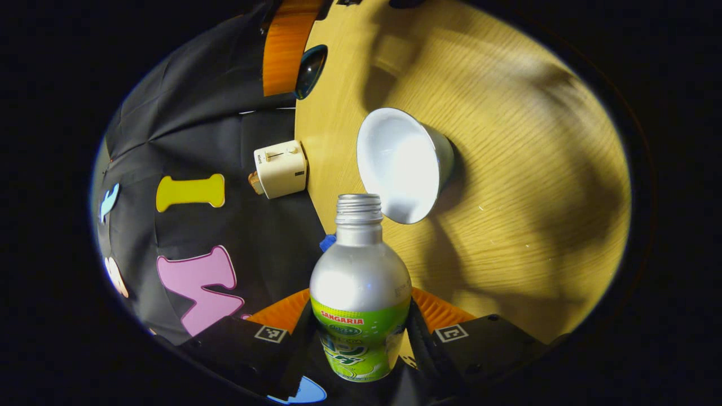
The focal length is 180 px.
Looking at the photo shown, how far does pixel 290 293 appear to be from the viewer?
1.466 ft

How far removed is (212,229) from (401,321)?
61.2 cm

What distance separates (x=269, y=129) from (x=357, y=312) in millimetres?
951

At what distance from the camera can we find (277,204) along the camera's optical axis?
60.5cm

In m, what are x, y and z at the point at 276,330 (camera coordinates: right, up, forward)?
(-0.043, -0.069, 0.061)

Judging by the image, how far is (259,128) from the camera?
0.724 metres

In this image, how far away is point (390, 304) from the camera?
82 millimetres

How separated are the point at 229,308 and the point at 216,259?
0.558ft

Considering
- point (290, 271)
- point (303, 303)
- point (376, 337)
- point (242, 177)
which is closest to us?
point (376, 337)

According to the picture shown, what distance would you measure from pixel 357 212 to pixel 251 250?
0.526 metres

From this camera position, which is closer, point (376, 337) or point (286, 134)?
point (376, 337)

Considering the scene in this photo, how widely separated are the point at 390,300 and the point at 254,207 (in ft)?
2.029

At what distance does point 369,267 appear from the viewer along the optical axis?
0.089m

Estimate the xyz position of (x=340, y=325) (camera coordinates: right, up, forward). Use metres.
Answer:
(-0.014, -0.075, 0.080)

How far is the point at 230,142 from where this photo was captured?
24.75 inches

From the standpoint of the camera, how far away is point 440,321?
0.074 m

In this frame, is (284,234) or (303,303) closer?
(303,303)

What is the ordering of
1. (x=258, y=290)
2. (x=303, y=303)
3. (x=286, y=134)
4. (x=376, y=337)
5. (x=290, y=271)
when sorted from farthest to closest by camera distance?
(x=286, y=134), (x=290, y=271), (x=258, y=290), (x=303, y=303), (x=376, y=337)

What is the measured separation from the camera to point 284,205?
0.614 m

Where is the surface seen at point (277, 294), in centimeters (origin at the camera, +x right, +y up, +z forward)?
(-25.1, -28.7, 42.4)

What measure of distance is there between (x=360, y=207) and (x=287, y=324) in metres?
0.085

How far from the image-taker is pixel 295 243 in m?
0.551

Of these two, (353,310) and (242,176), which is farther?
(242,176)
